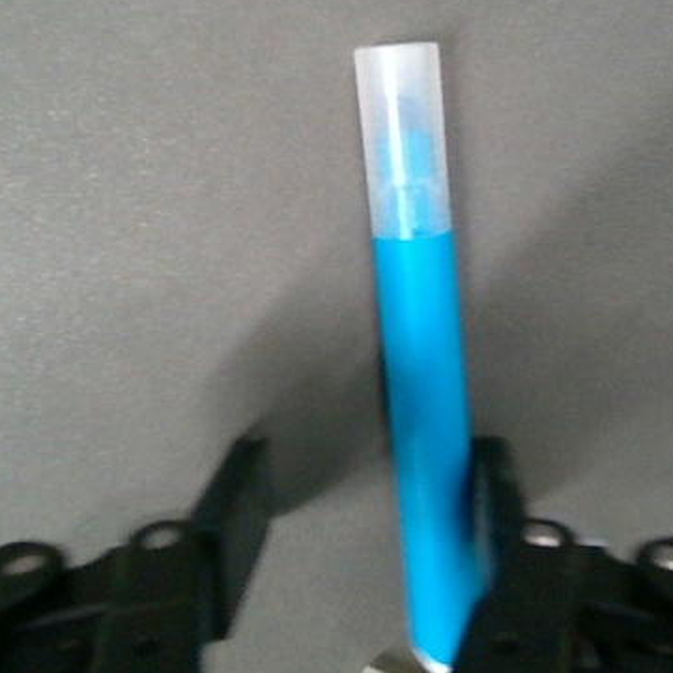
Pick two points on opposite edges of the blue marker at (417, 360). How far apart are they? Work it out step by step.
True size ≈ 1.6 cm
Endpoints: (383, 363), (463, 356)
Size in pixels = √((463 − 383)² + (363 − 356)²) = 80 px
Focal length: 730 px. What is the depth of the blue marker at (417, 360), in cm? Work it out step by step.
Depth = focal length × true size / size in pixels = 730 × 1.6 / 80 = 14.6 cm
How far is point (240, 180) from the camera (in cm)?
14.0
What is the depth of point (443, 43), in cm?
13.6
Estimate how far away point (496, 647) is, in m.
0.084
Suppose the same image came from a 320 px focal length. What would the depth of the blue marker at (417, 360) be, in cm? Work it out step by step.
Depth = focal length × true size / size in pixels = 320 × 1.6 / 80 = 6.4 cm
